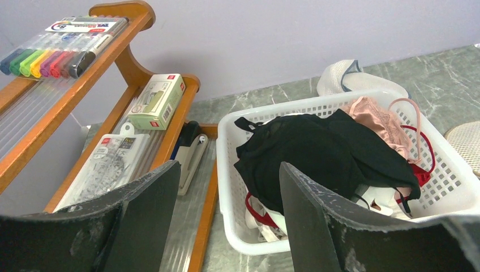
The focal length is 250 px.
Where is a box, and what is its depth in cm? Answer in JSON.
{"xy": [152, 110], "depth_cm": 38.3}
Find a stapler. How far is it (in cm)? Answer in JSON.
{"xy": [192, 141], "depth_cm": 50.8}
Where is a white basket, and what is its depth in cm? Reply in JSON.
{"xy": [450, 192], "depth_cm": 34.8}
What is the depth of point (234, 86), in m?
0.672
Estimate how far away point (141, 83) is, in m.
0.478
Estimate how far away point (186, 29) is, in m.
0.546
